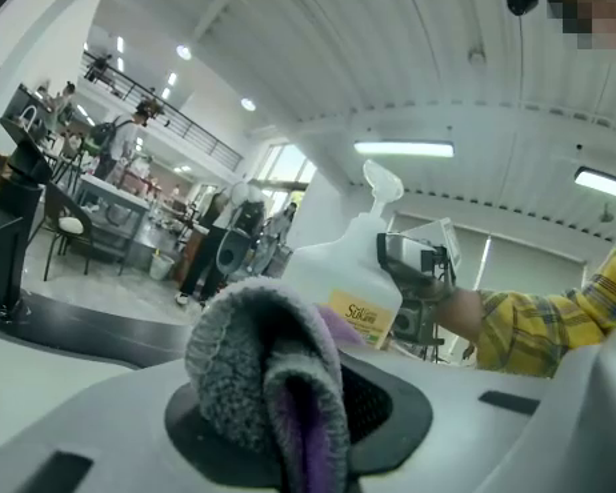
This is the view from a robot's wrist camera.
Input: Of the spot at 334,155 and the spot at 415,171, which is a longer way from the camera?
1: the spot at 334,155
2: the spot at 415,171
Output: 1
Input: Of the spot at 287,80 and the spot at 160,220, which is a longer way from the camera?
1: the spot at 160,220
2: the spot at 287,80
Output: 1
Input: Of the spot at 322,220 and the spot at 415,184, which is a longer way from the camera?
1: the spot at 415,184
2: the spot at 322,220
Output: 2
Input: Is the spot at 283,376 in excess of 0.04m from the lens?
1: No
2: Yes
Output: 2
